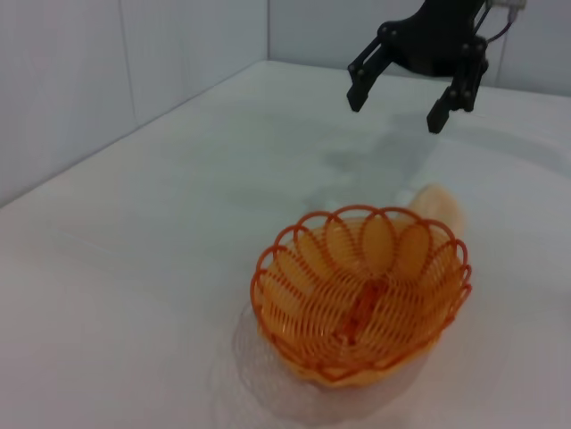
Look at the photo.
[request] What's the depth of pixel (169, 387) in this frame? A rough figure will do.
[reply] 33 centimeters
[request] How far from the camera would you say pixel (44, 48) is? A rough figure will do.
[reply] 51 centimeters
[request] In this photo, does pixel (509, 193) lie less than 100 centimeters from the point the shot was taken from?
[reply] Yes
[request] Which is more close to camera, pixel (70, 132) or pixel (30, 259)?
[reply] Pixel (30, 259)
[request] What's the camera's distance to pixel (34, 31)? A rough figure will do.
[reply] 49 centimeters
